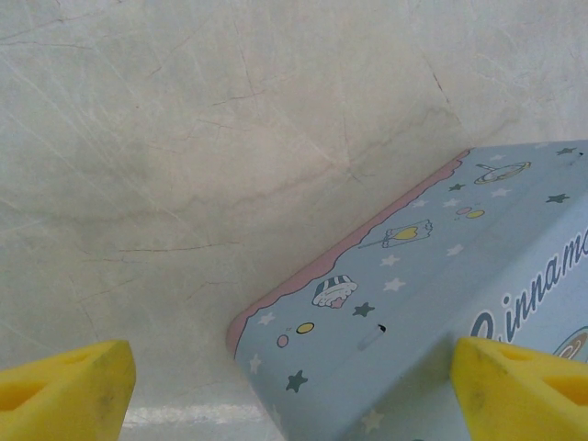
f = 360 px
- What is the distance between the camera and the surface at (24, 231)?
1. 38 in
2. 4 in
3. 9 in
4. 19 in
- 2.
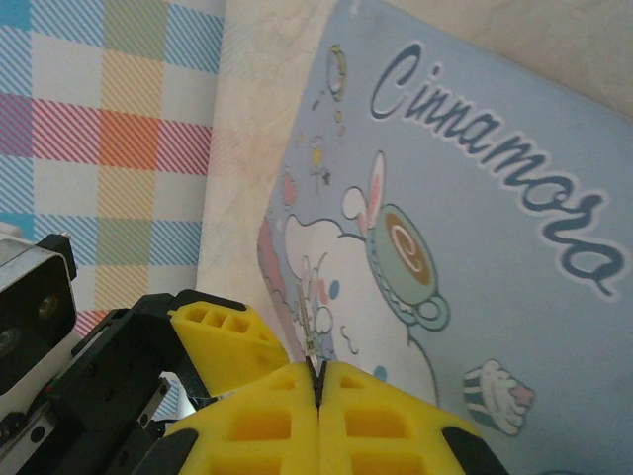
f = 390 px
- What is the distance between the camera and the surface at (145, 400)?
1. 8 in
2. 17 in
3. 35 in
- 1.
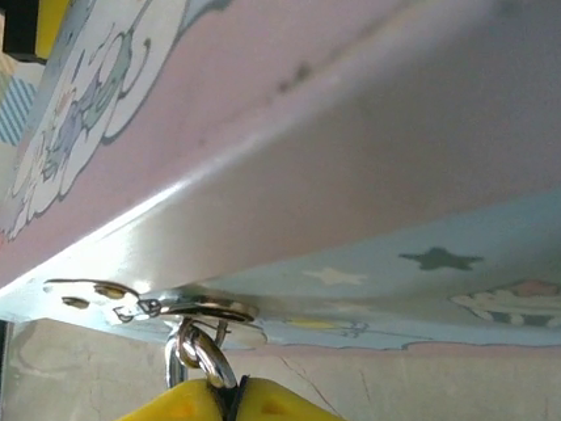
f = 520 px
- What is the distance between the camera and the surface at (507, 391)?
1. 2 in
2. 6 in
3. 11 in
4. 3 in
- 4.
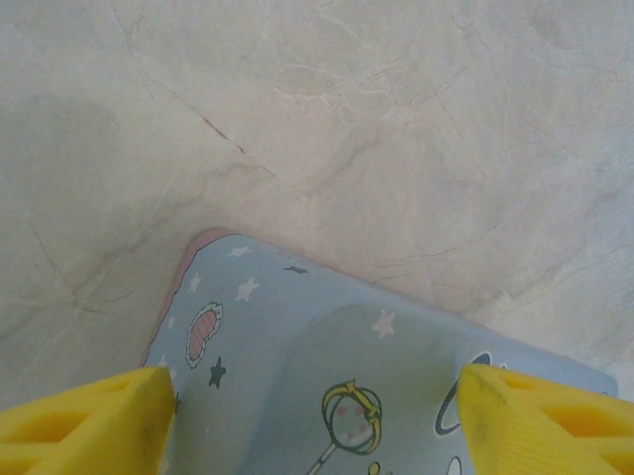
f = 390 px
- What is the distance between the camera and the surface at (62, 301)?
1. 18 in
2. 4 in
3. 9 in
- 2.
